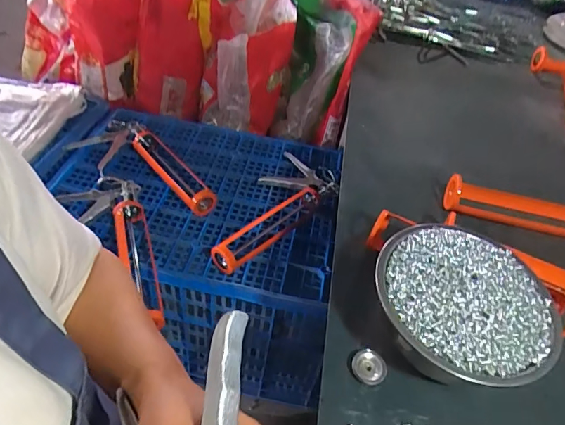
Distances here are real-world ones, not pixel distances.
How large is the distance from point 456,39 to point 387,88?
276mm

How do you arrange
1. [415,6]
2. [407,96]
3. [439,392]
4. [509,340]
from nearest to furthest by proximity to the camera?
[509,340], [439,392], [407,96], [415,6]

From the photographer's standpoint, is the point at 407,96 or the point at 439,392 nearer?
the point at 439,392

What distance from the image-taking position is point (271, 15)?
1166 millimetres

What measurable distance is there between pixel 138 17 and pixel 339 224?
0.740 metres

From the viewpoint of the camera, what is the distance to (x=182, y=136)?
101.5cm

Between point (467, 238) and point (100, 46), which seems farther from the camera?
point (100, 46)

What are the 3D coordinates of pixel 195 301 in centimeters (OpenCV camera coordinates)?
(-15.7, 16.1, 76.0)

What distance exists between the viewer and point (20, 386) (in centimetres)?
24.2

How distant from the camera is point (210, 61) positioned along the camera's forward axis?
3.509 ft

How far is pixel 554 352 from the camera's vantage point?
0.406 meters

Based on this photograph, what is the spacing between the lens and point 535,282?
459 mm

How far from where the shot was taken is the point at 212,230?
82.5 centimetres

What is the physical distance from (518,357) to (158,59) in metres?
1.000

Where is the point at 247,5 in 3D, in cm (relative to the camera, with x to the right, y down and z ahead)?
(-10.2, -59.5, 121.0)

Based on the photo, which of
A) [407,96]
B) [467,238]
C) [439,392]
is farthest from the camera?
[407,96]

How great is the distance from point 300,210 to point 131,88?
0.578m

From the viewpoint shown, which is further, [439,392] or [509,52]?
[509,52]

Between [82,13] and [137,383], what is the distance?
0.903m

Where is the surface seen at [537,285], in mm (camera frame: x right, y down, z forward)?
(277, 79, 456)

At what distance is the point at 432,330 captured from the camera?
0.398m

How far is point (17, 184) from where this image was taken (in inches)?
10.33

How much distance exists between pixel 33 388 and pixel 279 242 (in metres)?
0.570
